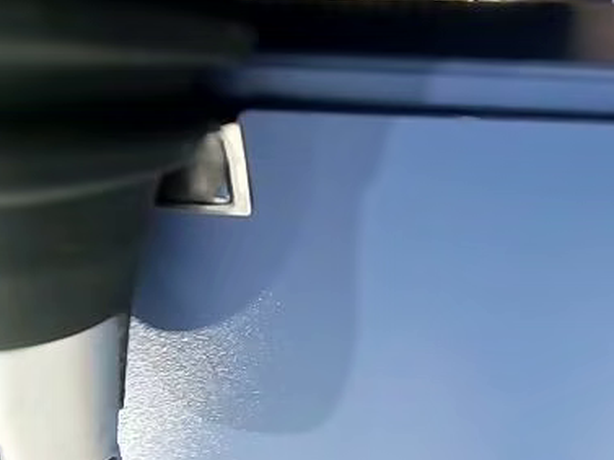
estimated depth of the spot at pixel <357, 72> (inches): 3.0
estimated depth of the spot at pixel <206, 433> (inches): 4.5
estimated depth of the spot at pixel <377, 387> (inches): 4.0
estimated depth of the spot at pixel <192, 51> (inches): 2.4
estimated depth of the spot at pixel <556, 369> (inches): 3.8
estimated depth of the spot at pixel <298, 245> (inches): 3.5
